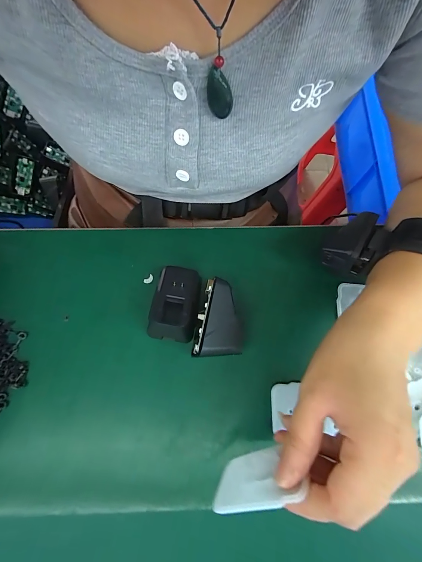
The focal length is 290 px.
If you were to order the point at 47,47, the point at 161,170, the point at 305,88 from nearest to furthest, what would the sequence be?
the point at 47,47 → the point at 305,88 → the point at 161,170

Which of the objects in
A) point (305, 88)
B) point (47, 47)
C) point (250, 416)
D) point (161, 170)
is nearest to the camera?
point (47, 47)

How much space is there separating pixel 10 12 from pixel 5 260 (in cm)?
21.1

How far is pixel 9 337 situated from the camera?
0.27m

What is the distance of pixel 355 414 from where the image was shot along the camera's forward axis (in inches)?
6.22

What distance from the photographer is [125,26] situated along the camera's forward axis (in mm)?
158

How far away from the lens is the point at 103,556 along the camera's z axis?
441mm

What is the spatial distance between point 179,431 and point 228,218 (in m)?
0.22

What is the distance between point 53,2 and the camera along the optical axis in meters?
0.14

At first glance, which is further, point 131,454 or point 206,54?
point 131,454

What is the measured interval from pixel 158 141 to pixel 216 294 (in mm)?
128

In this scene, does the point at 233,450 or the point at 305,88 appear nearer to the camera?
the point at 305,88

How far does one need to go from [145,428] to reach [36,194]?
45.5 centimetres

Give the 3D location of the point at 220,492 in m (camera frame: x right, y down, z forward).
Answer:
(0.007, 0.143, 0.202)

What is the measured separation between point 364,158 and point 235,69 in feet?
1.44

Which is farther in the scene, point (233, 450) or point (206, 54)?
point (233, 450)

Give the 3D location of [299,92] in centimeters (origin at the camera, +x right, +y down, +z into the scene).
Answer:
(6.1, -13.0, 19.0)

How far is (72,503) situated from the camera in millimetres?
231

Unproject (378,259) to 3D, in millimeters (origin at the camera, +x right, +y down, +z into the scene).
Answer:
(133, -18, 227)

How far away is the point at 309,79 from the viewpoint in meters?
0.18

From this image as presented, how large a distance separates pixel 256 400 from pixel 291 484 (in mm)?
91

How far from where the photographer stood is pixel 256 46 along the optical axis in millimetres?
163

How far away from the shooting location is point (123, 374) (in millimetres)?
275
